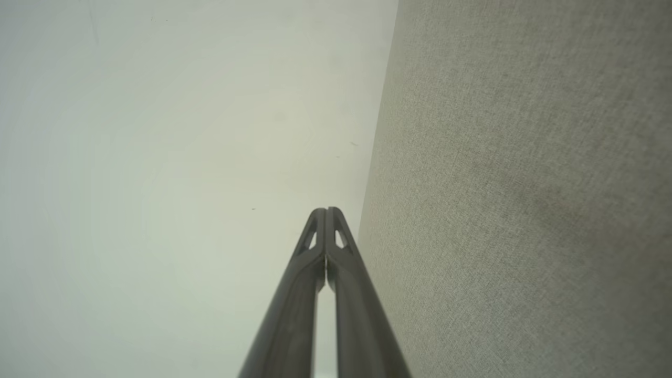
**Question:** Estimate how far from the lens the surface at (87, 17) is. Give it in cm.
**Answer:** 33.5 centimeters

